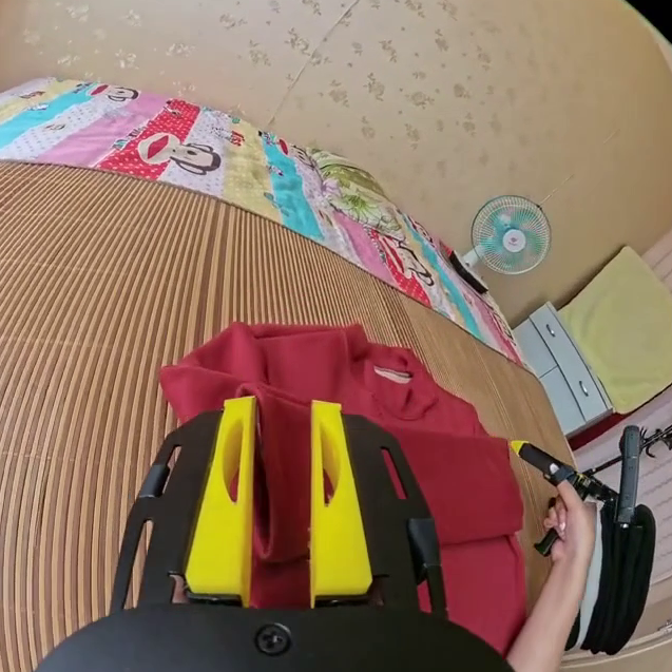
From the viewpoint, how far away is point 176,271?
1.108 feet

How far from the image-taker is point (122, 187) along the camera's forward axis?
392 mm

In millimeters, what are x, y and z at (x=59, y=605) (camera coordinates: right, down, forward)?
(-175, 162, 77)

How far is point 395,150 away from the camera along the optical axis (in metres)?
1.32

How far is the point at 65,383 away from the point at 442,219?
184.3 centimetres

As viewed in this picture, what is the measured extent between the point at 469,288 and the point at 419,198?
1.774ft

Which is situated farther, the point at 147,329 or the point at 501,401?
the point at 501,401

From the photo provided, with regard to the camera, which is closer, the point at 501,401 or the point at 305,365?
the point at 305,365

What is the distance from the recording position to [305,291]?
483 millimetres

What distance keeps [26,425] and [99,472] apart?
0.07 meters

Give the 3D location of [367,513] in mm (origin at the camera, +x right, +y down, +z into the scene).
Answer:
(10, 47, 71)

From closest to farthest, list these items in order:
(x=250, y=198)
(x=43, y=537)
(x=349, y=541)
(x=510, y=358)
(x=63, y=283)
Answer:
(x=349, y=541) → (x=43, y=537) → (x=63, y=283) → (x=250, y=198) → (x=510, y=358)

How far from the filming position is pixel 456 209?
1.61 m

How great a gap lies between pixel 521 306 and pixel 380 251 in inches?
79.28

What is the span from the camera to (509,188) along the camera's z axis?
1526mm

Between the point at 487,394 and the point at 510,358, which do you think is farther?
the point at 510,358

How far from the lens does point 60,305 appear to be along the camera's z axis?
0.22m

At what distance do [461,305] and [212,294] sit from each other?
1.00 m

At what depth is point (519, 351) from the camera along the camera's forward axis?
1.38 metres

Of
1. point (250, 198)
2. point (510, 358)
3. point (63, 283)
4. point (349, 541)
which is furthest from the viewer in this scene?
point (510, 358)

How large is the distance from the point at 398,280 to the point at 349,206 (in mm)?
362

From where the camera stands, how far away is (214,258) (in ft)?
1.31

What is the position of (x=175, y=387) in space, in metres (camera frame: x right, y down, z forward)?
(-0.126, 0.036, 0.209)
